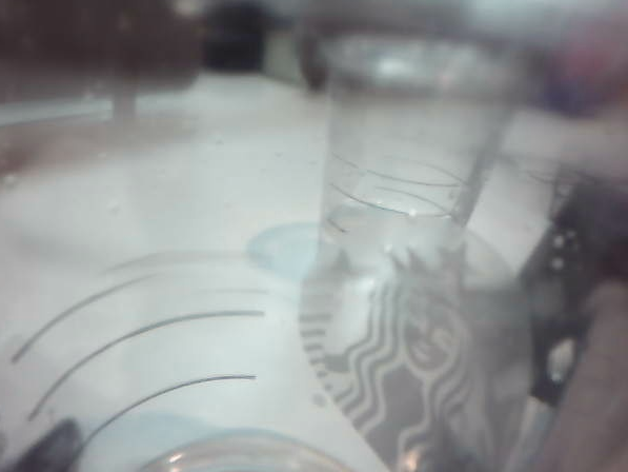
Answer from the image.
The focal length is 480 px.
How far apart sideways are the gripper tips and the cup at (165, 339), and in what direction? Report lengths in centimeters. A rough figure will do. Reply in plain English.
Best guess: 5 cm left.
24 cm forward along the gripper axis — would that still leave it short of the cup at (165, 339)? (Y/N)
N
